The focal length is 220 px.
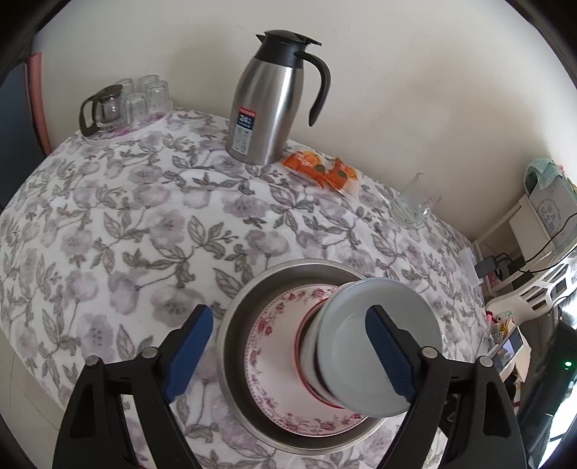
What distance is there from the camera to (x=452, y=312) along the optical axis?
1.249ft

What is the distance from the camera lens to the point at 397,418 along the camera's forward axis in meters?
0.237

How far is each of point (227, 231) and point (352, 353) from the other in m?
0.252

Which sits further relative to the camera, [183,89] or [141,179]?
[183,89]

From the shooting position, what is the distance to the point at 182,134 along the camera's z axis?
42.7 centimetres

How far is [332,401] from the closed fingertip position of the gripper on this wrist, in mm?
84

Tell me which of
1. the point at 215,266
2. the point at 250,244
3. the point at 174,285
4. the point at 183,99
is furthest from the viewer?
the point at 183,99

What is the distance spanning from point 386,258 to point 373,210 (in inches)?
4.83

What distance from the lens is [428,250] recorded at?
1.496ft

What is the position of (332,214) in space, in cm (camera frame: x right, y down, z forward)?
(8.5, -6.2, 40.5)

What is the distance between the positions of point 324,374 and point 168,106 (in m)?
0.661

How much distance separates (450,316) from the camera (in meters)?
0.361

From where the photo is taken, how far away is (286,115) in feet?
1.171

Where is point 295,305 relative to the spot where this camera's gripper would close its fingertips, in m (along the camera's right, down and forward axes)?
(0.010, 0.034, 0.126)

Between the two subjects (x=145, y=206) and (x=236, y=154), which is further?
(x=236, y=154)

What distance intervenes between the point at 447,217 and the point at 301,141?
1.736ft

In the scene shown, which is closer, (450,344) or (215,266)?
(215,266)

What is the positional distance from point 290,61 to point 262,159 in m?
0.209

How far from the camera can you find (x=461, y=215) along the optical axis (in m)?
0.567

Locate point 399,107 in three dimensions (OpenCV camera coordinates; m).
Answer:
(0.269, -0.337, 0.401)

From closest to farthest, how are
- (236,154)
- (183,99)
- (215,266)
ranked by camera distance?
(215,266) < (236,154) < (183,99)

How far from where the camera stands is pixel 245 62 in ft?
1.290

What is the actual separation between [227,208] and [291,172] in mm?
173

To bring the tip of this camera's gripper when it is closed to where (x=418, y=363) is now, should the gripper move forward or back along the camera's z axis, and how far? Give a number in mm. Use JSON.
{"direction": "back", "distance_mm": 67}

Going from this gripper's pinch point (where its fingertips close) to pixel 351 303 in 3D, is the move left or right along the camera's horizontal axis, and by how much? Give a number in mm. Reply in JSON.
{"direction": "right", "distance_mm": 52}

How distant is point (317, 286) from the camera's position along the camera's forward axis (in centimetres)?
26.1

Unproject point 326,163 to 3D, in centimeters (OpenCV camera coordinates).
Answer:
(8.3, -18.1, 44.5)
